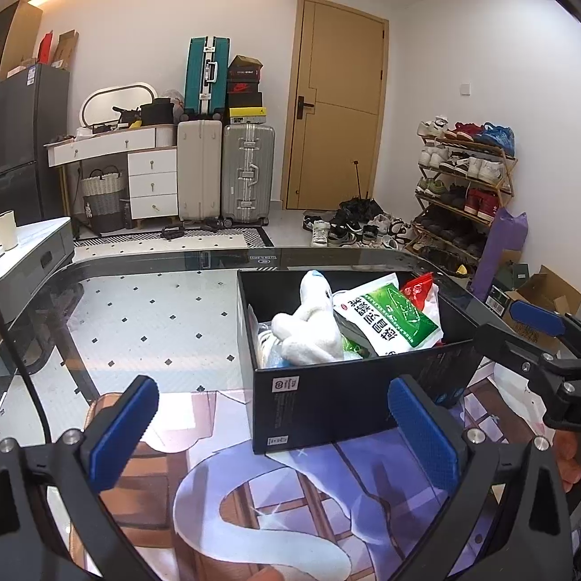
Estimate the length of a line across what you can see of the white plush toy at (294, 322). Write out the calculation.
Real span ≈ 3.8 cm
Opposite edges: (271, 327), (332, 314)
Span in pixels = sqrt((332 - 271)^2 + (327 - 314)^2) = 62 px
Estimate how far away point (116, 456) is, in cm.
6.5
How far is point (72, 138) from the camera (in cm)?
126.4
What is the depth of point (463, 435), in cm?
6.0
